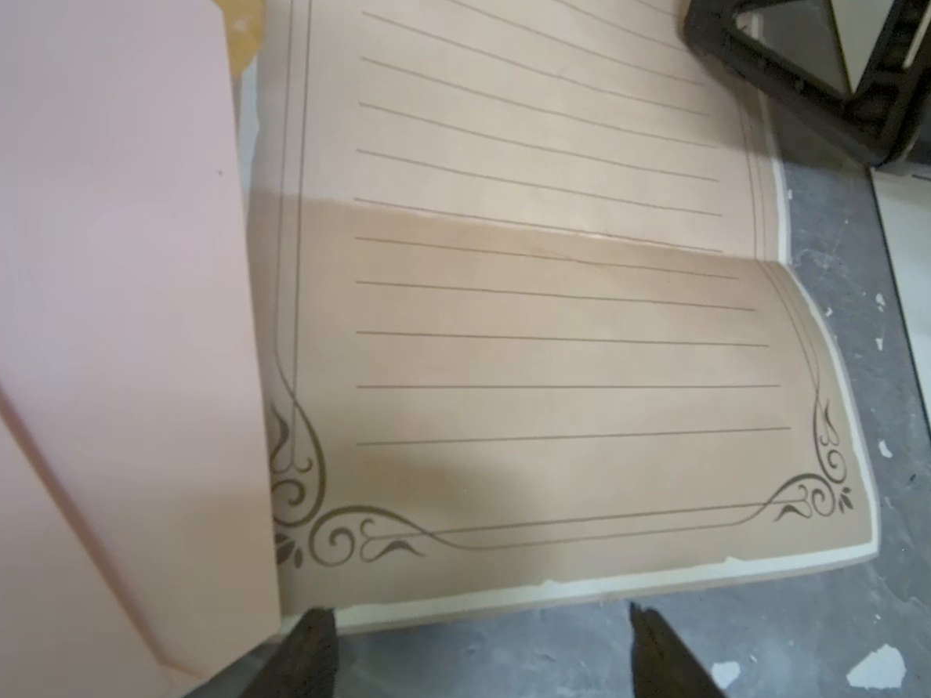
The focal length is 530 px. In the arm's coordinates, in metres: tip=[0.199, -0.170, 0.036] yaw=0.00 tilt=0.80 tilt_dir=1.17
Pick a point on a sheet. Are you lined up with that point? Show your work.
Sheet: pixel (560, 400)
Where the gripper would land, going straight down: (428, 607)
Gap right in the image ~ 0.036 m
Gap up in the image ~ 0.046 m
Image right, in the arm's axes = (cos(yaw), sin(yaw)) = (cos(0.00), sin(0.00)) = (1.000, 0.000)
Image up, in the arm's axes = (-sin(yaw), cos(yaw)) = (0.000, 1.000)
Move = gap right * image right + gap up * image up = 0.036 * (1.000, 0.000) + 0.046 * (0.000, 1.000) = (0.036, 0.046) m
Goal = tip + move = (0.199, -0.170) + (0.036, 0.046) = (0.235, -0.124) m
Length of the move = sqrt(0.036**2 + 0.046**2) = 0.058 m
Lined up (within 0.02 m)? 0.058 >= 0.02, so no
